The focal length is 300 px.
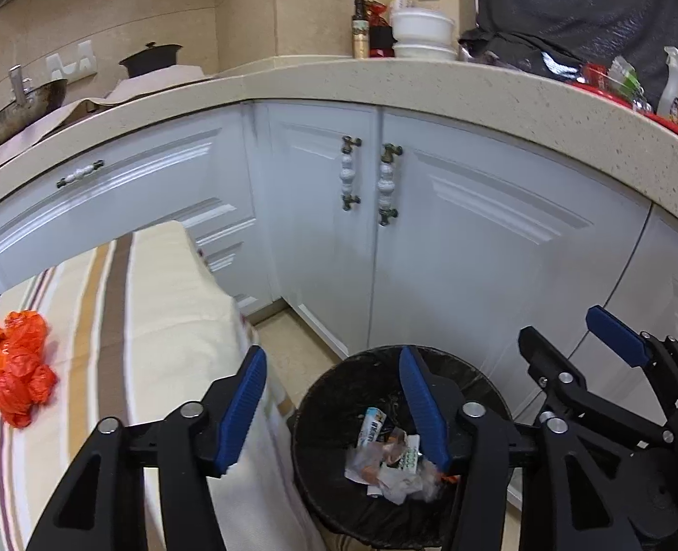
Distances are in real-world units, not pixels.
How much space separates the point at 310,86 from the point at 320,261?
36.9cm

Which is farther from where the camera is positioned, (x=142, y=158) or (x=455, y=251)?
(x=142, y=158)

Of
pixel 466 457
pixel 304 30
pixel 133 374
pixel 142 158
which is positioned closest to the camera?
pixel 466 457

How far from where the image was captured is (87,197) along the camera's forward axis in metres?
0.44

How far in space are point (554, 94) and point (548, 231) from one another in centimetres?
13.9

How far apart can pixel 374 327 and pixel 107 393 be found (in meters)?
0.50

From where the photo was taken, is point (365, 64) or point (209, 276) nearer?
point (209, 276)

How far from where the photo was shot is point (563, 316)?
0.26 meters

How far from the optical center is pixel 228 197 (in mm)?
687

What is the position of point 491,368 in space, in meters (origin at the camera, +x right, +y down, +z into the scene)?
(0.222, 0.133, 0.377)

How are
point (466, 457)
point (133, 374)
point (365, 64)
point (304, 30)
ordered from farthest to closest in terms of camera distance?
point (304, 30) > point (365, 64) > point (133, 374) > point (466, 457)

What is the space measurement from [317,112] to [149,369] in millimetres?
443

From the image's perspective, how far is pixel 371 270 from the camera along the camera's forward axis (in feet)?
1.70

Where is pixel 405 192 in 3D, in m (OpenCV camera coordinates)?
(0.090, -0.112, 0.384)

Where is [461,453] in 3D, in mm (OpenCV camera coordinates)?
(32, 47, 63)

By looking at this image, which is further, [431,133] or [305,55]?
[305,55]

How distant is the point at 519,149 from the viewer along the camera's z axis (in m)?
0.23

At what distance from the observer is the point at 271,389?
0.28 metres

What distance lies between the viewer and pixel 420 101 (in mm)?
270

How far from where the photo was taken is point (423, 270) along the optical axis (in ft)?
1.37

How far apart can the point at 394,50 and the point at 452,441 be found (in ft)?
2.96

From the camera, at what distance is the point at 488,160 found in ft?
0.88

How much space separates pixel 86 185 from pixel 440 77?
646 millimetres
